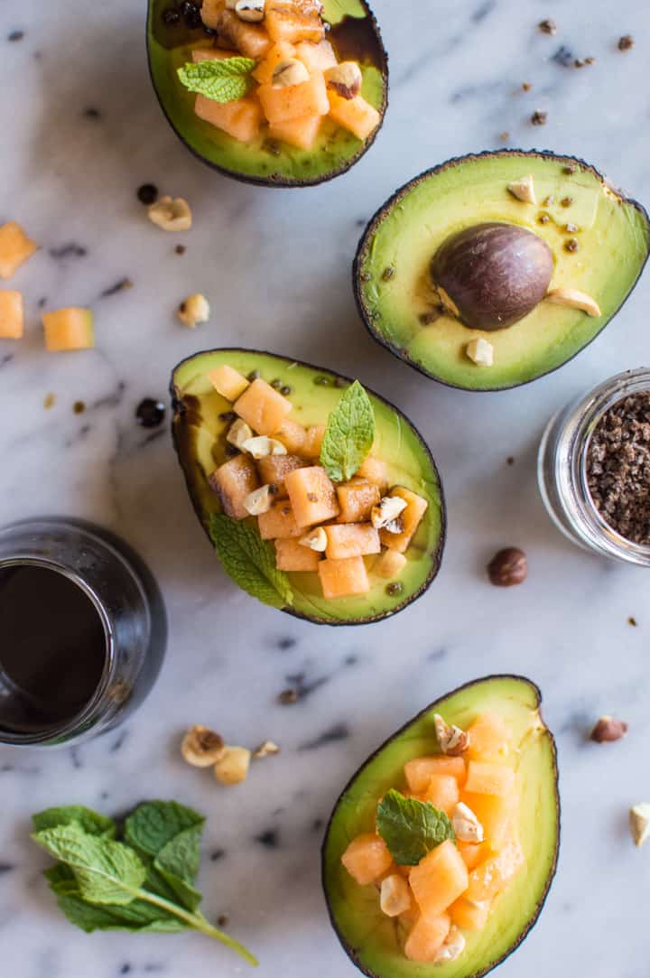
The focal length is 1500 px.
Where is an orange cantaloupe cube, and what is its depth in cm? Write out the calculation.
Pixel: (439, 880)
Endpoints: (425, 916), (452, 842)
Apparent size = √((452 - 425)² + (916 - 842)²) = 79 px
True size ≈ 2.3 cm
Distance = focal length × true size / apparent size = 1500 × 2.3 / 79 = 43.7 cm
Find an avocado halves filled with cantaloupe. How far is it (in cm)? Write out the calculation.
Pixel: (307, 486)
Endpoints: (184, 361), (416, 596)
Apparent size = √((416 - 184)² + (596 - 361)²) = 330 px
True size ≈ 10.0 cm
Distance = focal length × true size / apparent size = 1500 × 10.0 / 330 = 45.5 cm
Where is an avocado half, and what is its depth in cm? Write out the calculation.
Pixel: (308, 412)
Endpoints: (183, 361), (433, 576)
Apparent size = √((433 - 183)² + (576 - 361)²) = 330 px
True size ≈ 10.0 cm
Distance = focal length × true size / apparent size = 1500 × 10.0 / 330 = 45.5 cm
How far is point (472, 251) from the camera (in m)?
0.443
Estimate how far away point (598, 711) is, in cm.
51.2
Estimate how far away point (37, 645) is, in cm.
47.0
